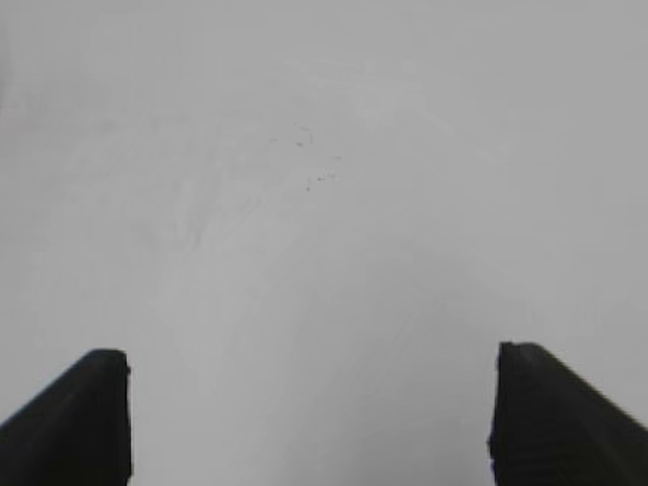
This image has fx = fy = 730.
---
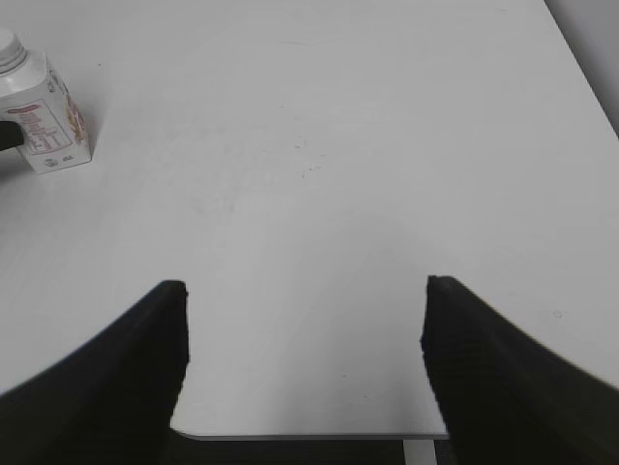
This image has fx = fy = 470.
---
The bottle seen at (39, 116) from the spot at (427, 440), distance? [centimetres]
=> Approximately 38.6 cm.
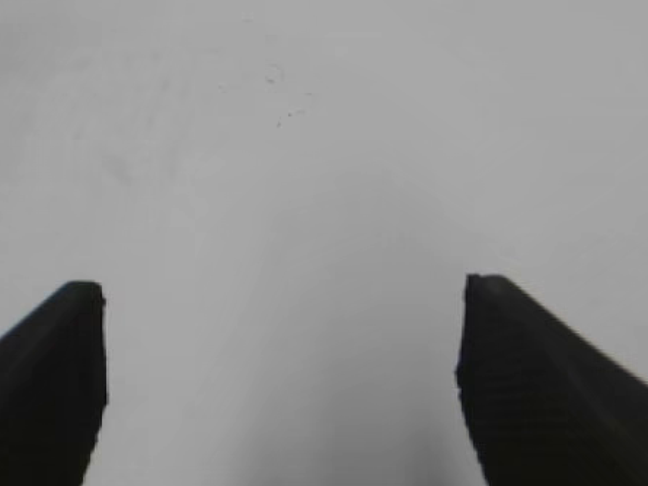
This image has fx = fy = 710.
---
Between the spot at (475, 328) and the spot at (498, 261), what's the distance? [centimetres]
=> Approximately 29.0 cm.
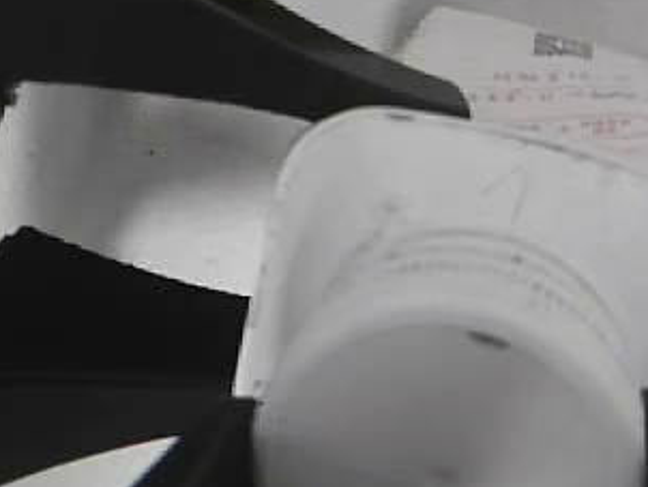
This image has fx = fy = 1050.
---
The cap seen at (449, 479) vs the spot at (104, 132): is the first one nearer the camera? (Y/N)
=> Y.
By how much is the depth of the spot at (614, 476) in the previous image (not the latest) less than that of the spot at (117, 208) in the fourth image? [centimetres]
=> 16.0 cm.
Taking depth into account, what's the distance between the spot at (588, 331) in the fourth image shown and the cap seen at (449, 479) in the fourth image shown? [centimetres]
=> Approximately 2.0 cm.
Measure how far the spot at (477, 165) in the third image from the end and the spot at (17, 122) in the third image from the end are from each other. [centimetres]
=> Approximately 40.2 cm.
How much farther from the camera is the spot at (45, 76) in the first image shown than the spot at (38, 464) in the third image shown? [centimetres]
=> 41.9 cm.
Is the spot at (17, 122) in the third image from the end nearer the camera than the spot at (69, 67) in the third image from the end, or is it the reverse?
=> The spot at (17, 122) in the third image from the end.
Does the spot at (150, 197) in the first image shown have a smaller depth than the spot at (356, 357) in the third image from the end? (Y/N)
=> N.
